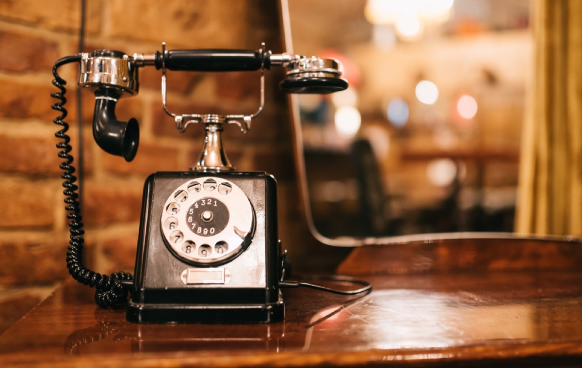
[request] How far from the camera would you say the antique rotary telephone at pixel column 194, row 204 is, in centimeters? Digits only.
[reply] 60
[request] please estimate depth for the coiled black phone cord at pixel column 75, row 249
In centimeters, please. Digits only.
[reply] 66
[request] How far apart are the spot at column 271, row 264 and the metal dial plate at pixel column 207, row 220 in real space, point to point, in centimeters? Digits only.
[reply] 6
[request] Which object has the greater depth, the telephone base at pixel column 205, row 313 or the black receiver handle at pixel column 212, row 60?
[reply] black receiver handle
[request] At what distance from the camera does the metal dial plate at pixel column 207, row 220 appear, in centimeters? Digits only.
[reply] 60
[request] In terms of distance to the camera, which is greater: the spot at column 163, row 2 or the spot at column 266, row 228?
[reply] spot at column 163, row 2
